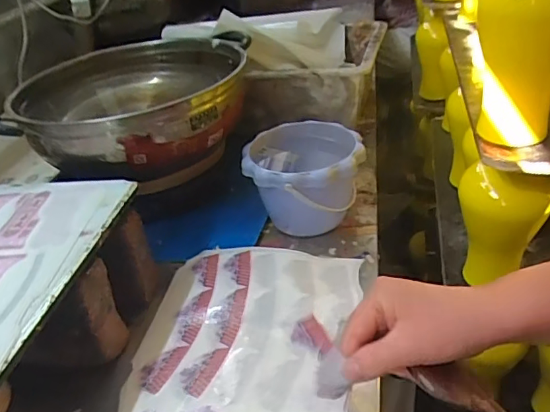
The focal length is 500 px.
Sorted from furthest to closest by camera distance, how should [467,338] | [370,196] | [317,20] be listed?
[317,20] > [370,196] > [467,338]

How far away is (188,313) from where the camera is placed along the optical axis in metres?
0.590

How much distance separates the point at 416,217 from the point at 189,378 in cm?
81.2

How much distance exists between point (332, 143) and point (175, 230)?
0.264 m

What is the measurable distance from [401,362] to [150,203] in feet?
1.602

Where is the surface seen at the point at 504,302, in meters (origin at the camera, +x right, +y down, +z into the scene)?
(0.171, 0.072, 0.375)

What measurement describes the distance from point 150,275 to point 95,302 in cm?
11.8

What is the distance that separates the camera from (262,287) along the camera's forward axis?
59.5cm

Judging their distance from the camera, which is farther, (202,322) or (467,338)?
(202,322)

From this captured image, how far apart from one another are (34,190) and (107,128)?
116mm

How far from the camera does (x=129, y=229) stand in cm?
56.6

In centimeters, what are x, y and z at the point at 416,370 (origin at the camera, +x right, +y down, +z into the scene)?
(10.2, 11.9, 36.2)

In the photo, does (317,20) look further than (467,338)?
Yes

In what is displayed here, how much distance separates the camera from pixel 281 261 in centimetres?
62.9

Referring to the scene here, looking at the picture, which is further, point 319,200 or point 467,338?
point 319,200

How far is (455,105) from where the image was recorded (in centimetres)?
78.0

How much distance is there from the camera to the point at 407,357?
1.197 ft

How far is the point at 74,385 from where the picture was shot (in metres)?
0.513

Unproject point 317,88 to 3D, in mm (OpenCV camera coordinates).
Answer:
(74, -204, 873)

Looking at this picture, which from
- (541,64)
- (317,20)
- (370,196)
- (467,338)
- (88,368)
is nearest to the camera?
(467,338)

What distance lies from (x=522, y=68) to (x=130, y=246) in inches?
17.30

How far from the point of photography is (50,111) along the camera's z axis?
912 mm

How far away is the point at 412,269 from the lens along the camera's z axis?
113.6 centimetres
